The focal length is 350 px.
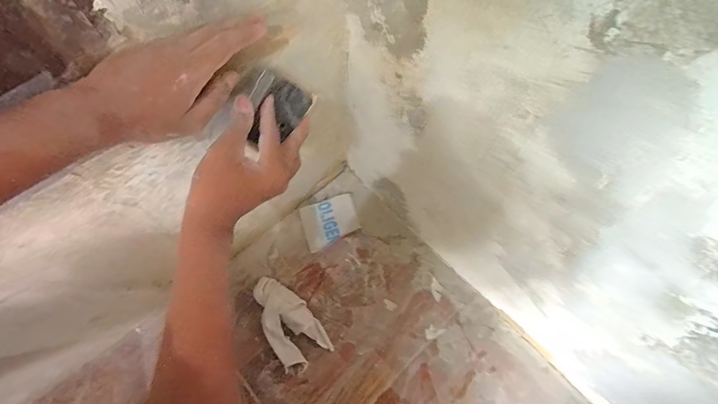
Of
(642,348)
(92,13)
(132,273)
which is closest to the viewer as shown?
(92,13)

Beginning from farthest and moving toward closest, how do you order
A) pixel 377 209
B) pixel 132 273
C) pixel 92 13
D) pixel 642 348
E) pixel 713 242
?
pixel 377 209
pixel 132 273
pixel 642 348
pixel 92 13
pixel 713 242

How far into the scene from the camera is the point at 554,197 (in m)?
0.322

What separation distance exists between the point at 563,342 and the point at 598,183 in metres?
0.299

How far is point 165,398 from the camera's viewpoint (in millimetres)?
293

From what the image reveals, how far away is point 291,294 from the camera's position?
0.574 m

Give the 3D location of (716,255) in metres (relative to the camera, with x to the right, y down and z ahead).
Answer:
(0.245, 0.037, 0.239)

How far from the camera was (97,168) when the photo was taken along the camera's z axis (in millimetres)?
317

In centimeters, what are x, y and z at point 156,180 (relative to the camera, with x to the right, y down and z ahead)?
(-21.0, -2.2, 37.2)

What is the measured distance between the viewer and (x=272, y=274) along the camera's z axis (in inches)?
24.13

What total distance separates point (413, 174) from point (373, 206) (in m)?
0.175

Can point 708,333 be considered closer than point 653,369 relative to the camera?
Yes

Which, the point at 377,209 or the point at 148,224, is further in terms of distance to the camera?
the point at 377,209

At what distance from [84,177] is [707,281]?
506 millimetres

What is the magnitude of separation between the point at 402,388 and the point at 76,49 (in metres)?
0.557

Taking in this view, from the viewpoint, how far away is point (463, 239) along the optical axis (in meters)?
0.512

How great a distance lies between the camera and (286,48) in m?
0.374

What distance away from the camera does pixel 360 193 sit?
0.677 m

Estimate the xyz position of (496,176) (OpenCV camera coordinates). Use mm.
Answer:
(142, -26, 364)

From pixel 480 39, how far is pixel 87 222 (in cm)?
39.5

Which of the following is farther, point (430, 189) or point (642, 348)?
point (430, 189)

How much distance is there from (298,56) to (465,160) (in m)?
0.219

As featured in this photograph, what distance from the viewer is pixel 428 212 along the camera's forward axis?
21.26 inches
